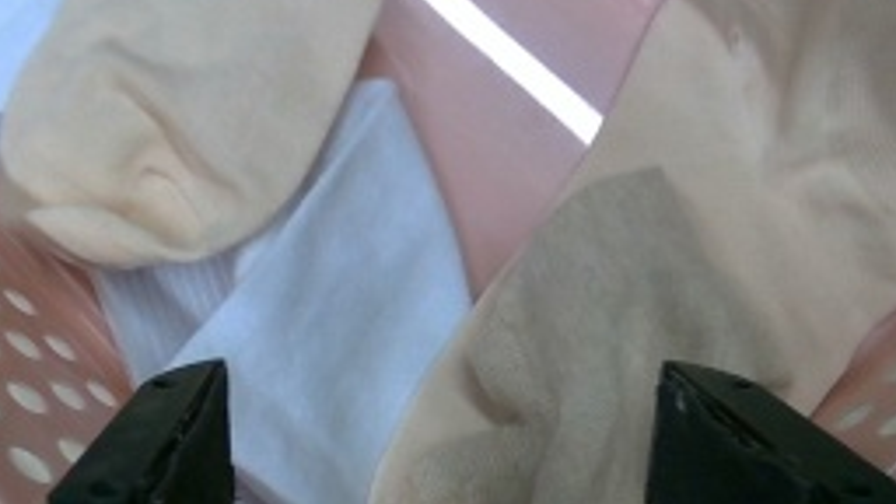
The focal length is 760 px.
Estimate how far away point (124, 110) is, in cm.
17.8
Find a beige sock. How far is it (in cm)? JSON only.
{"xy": [183, 78], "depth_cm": 17.6}
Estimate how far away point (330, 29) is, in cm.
17.9
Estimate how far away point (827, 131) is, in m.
0.18
